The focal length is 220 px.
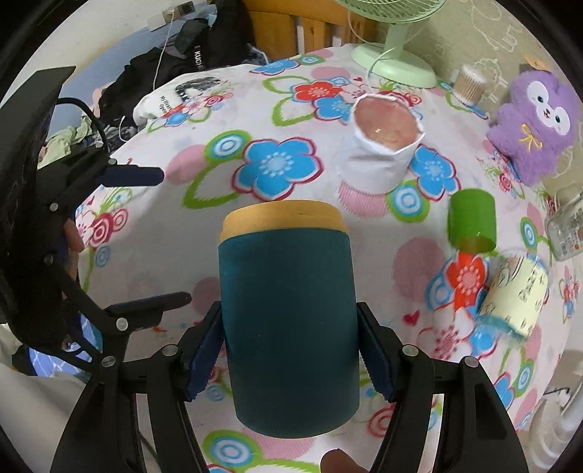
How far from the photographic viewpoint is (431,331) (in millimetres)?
158

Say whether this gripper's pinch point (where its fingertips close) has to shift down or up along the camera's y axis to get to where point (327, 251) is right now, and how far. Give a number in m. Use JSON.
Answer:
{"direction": "up", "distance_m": 0.035}

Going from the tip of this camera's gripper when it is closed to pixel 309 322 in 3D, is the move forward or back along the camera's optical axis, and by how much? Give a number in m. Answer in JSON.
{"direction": "back", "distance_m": 0.048}

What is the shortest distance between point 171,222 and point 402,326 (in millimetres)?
237

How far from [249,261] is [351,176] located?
14.0cm

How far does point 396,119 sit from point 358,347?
16.3 cm

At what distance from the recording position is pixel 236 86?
27.4cm

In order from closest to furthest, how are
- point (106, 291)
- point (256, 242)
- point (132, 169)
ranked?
point (256, 242)
point (132, 169)
point (106, 291)

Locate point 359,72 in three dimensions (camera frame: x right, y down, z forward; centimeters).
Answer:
(11.6, -29.4, 27.7)

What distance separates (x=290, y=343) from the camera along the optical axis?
8.0 centimetres

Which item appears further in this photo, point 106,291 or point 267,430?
point 106,291

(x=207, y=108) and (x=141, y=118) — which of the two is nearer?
(x=207, y=108)

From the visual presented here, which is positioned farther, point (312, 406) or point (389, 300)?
point (389, 300)

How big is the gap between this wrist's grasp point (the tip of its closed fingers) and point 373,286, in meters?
0.081

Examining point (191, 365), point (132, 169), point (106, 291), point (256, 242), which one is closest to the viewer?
point (191, 365)

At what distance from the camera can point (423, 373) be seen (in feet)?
0.193

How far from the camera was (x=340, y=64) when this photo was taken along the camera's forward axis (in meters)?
0.286

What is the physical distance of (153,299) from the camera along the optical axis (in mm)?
107

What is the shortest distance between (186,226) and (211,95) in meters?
0.224

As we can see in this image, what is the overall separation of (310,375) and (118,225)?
0.864 feet

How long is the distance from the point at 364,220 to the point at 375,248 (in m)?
0.027

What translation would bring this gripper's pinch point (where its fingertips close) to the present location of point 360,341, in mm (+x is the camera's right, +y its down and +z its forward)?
(32, 8, -32)

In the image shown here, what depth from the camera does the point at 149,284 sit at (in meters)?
0.186

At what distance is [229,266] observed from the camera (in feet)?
0.308

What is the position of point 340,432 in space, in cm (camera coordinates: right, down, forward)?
(4.2, 15.3, 13.7)

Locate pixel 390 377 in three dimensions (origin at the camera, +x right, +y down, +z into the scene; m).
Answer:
(0.035, 0.045, 0.063)

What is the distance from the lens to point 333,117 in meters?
0.237
